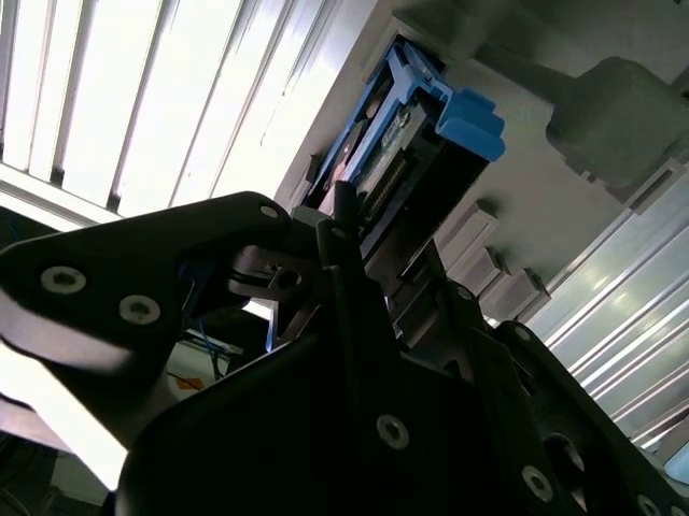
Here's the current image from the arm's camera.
Input: If I drew a straight line from the spot at pixel (x=211, y=350) to the spot at pixel (x=580, y=52), how long would it be in mm?
Output: 1243 mm
Input: If I drew a straight line from the spot at pixel (x=309, y=320) to the spot at pixel (x=627, y=180), how long would it be in mm?
Output: 105 mm
Input: If I drew a straight line from the spot at pixel (x=205, y=248) to the spot at pixel (x=619, y=339), how long would it be in mm?
Output: 374 mm
Input: How far is the spot at pixel (x=627, y=180) from me, looking through this camera in mm?
Output: 128 mm
Input: In this picture, how far from the camera is the spot at pixel (x=575, y=229) in mm?
Output: 290 mm
